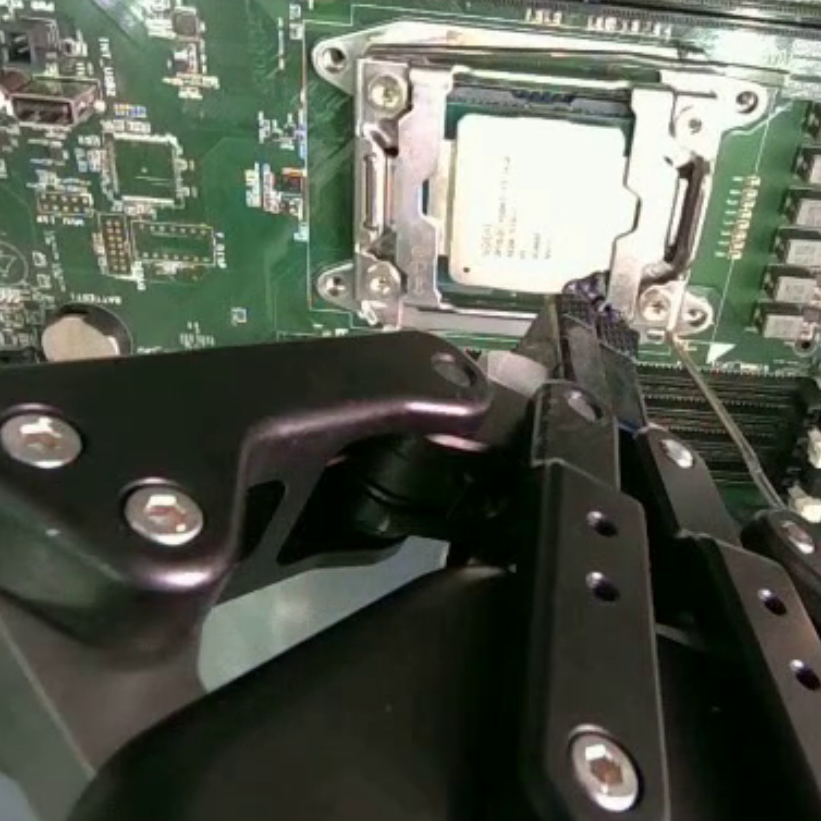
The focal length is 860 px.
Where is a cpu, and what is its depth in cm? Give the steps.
Position in the image: (538, 201)
Opposite edges: (448, 199), (632, 212)
Apparent size = sqrt((632 - 448)**2 + (212 - 199)**2) = 184 px
Real size ~ 4.4 cm
Distance = focal length * real size / apparent size = 860 * 4.4 / 184 = 20.6 cm
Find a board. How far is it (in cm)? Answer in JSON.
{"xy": [144, 160], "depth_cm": 20.4}
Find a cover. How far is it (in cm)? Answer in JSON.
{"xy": [414, 184], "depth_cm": 20.0}
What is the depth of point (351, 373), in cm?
10.0
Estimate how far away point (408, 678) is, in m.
0.073
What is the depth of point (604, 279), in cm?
21.3
